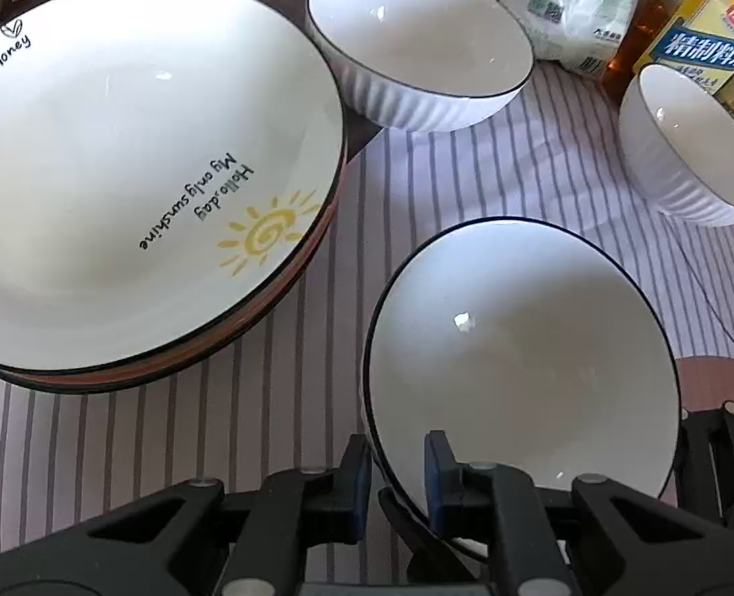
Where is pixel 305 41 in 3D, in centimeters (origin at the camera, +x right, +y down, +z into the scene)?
(-3.0, -12.1, 21.7)

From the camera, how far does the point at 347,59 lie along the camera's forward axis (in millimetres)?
221

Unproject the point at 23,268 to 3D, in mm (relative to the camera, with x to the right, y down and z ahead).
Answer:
(-155, -16, 191)

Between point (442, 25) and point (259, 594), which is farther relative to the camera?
point (442, 25)

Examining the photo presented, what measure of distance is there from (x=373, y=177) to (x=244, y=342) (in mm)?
114

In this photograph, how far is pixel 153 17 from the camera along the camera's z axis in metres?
0.225

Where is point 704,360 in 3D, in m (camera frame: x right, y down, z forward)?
(0.209, 0.035, 0.264)

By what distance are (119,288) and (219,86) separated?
115mm

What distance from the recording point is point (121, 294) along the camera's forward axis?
0.624 ft

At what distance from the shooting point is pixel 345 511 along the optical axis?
91 mm

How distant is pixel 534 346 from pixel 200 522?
158 mm

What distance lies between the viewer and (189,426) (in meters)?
0.193

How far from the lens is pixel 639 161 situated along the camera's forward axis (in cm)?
27.6

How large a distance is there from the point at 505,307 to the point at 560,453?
0.063m

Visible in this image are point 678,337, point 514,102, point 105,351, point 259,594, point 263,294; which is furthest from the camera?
point 514,102

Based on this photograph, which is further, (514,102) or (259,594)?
(514,102)

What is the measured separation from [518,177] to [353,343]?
0.496ft

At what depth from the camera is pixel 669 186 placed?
0.850 feet

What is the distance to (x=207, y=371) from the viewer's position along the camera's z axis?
204 millimetres

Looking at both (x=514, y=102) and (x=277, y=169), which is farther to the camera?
(x=514, y=102)

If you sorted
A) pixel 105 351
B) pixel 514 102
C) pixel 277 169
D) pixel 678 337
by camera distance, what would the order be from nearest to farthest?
pixel 105 351 → pixel 277 169 → pixel 678 337 → pixel 514 102

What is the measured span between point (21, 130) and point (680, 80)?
41.3 centimetres

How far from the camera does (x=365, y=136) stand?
274 mm
